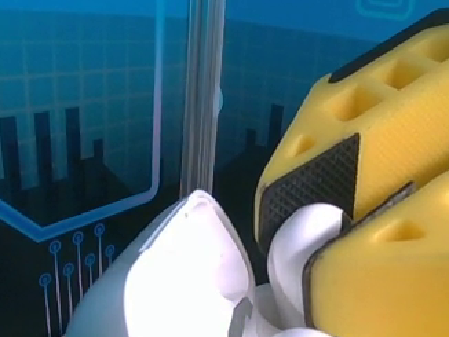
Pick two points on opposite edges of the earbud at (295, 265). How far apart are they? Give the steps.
Real size: about 1.9 cm
Edges: (278, 307), (322, 203)
Size in pixels = sqrt((322 - 278)^2 + (307 - 203)^2) = 113 px
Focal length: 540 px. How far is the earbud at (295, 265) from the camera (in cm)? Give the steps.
Depth = focal length * real size / size in pixels = 540 * 1.9 / 113 = 9.1 cm
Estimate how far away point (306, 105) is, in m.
0.112
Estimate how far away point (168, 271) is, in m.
0.063
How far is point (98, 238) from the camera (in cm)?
72.9
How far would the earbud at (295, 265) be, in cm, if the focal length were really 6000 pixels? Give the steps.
Depth = focal length * real size / size in pixels = 6000 * 1.9 / 113 = 100.9 cm
